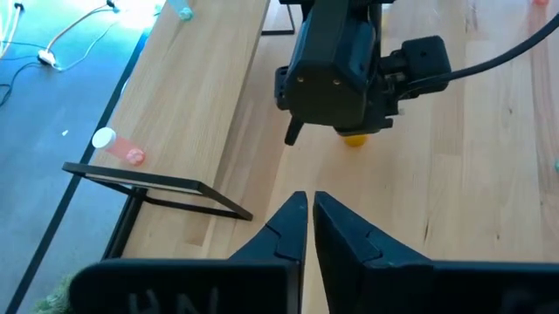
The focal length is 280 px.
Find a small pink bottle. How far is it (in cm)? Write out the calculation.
Position in the image: (107, 142)
Endpoints: (94, 134), (144, 156)
Apparent size = sqrt((144 - 94)^2 + (156 - 134)^2) = 55 px
True size: about 6.4 cm
Depth = focal length * true size / apparent size = 280 * 6.4 / 55 = 32.6 cm
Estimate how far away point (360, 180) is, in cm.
44.6
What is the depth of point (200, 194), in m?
0.32
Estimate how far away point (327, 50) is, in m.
0.18
